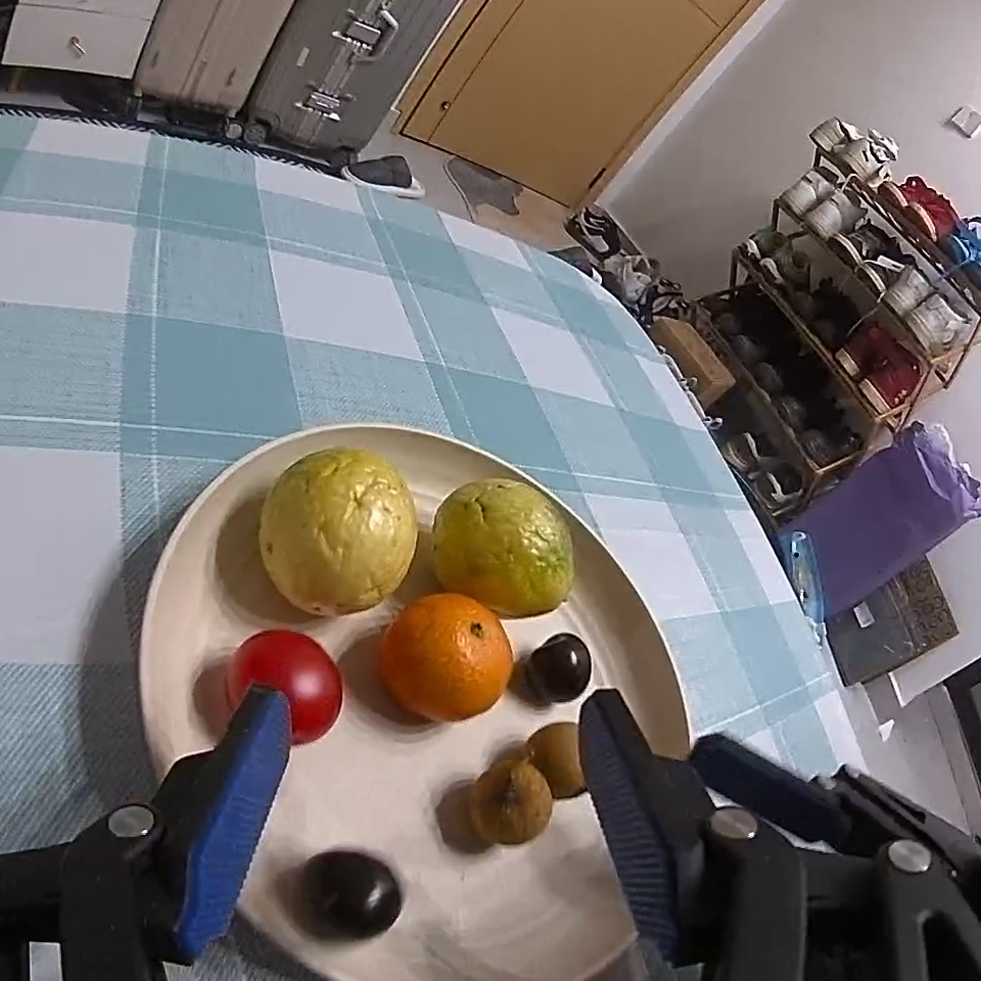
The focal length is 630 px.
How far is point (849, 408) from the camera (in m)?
1.409
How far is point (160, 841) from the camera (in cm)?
7.0
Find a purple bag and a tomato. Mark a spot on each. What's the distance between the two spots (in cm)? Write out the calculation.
Purple bag: pixel (909, 498), depth ≈ 115.3 cm
Tomato: pixel (279, 659), depth ≈ 15.1 cm
Difference in the image plane ≈ 114.2 cm
Depth difference = 115.3 - 15.1 = 100.2 cm
Straight-line distance = √(difference in the image plane² + depth difference²) = √(114.2² + 100.2²) = 151.9 cm
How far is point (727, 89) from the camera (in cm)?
186.3
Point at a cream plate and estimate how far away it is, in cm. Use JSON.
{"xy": [501, 926], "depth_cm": 16.6}
